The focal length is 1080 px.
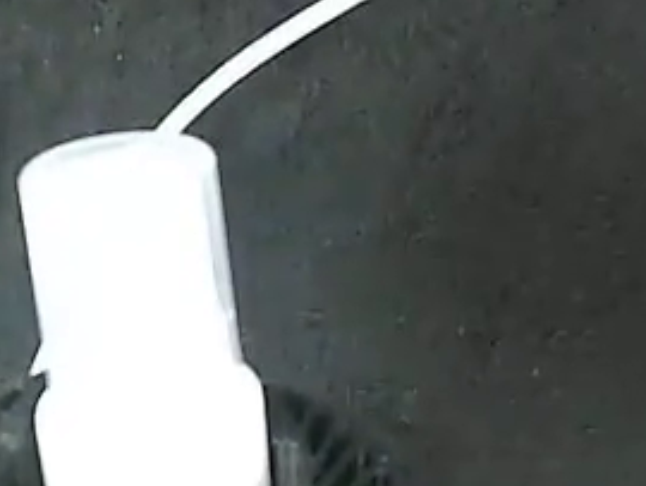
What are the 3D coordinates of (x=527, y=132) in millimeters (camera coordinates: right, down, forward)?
(33, -18, 182)

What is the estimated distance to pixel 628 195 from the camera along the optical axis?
7.24 inches

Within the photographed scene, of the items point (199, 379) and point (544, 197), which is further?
point (544, 197)

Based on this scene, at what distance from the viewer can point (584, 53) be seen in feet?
0.594

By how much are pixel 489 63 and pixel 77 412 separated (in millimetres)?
97

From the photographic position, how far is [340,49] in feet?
0.583

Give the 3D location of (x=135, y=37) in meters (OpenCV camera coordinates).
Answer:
(-0.030, -0.033, 0.175)

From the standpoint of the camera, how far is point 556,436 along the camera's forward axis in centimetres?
18.7

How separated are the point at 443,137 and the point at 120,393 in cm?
8.5

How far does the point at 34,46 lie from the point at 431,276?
0.247 feet

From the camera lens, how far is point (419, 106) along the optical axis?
0.590 ft

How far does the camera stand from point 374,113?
0.179 meters

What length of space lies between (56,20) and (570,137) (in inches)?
3.36

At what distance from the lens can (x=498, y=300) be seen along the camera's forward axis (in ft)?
0.604

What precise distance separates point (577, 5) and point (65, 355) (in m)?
0.106

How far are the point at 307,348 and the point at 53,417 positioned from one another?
72 mm

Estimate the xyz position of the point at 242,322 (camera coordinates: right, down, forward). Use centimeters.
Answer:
(-1.3, 1.3, 18.1)

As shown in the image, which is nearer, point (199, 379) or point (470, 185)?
point (199, 379)

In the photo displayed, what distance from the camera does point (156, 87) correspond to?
176mm

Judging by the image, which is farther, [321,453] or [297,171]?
[297,171]

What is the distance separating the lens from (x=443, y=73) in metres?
0.180
